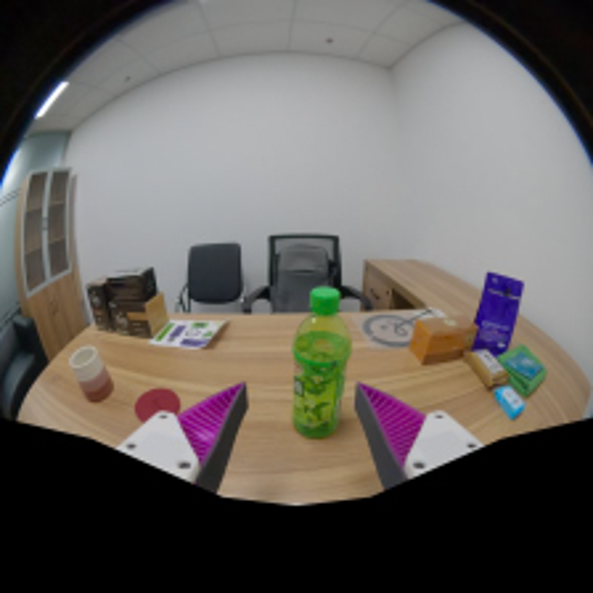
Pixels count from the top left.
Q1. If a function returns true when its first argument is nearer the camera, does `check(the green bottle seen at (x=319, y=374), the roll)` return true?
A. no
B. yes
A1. B

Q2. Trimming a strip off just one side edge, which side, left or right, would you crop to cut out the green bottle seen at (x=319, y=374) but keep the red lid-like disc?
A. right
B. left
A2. A

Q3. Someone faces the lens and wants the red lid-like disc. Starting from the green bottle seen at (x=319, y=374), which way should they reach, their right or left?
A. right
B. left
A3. A

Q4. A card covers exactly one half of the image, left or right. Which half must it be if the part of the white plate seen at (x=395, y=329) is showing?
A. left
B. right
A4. A

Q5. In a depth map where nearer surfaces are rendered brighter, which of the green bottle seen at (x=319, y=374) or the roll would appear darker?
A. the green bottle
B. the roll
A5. B

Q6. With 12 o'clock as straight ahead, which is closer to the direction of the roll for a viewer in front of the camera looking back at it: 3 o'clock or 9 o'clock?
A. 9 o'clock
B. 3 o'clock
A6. A

